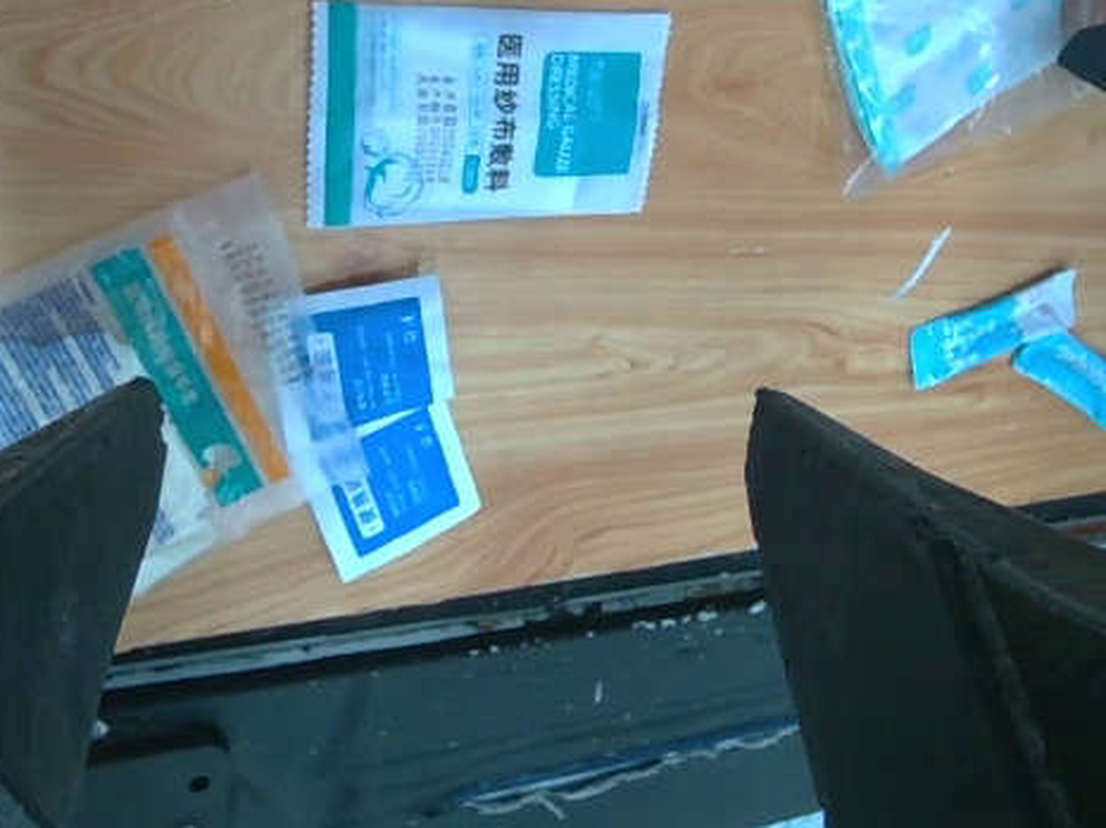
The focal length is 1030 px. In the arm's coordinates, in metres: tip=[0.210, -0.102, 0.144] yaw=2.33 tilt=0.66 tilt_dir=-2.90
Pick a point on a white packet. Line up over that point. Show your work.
White packet: at (479, 105)
Where the gripper would land: (266, 199)
Gap right in the image: about 0.059 m
Gap up in the image: about 0.021 m
Image right, in the arm's axes = (cos(yaw), sin(yaw)) = (cos(2.33), sin(2.33)) = (-0.688, 0.725)
Image up, in the arm's axes = (-sin(yaw), cos(yaw)) = (-0.725, -0.688)
Move = gap right * image right + gap up * image up = 0.059 * (-0.688, 0.725) + 0.021 * (-0.725, -0.688) = (-0.056, 0.028) m
Goal = tip + move = (0.210, -0.102) + (-0.056, 0.028) = (0.154, -0.074) m
Length of the move = sqrt((-0.056)^2 + 0.028^2) = 0.063 m
Already lined up (within 0.02 m)? 0.063 >= 0.02, so no
